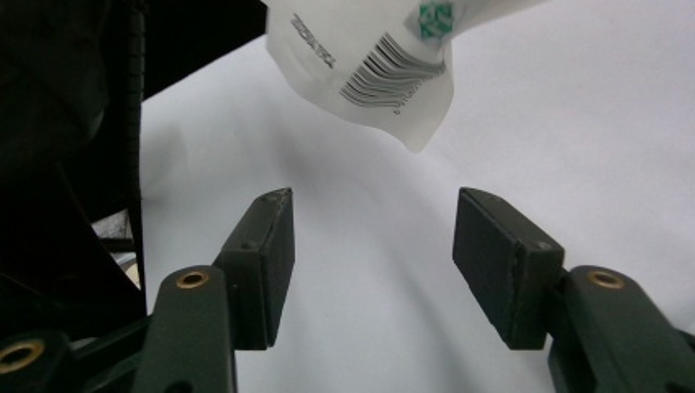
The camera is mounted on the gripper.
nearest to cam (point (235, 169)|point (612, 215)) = point (612, 215)
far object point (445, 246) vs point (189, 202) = point (189, 202)
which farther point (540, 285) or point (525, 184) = point (525, 184)
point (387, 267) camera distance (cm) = 17.2
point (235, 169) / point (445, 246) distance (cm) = 16.2
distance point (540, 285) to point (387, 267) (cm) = 10.5
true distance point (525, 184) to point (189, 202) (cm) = 21.5
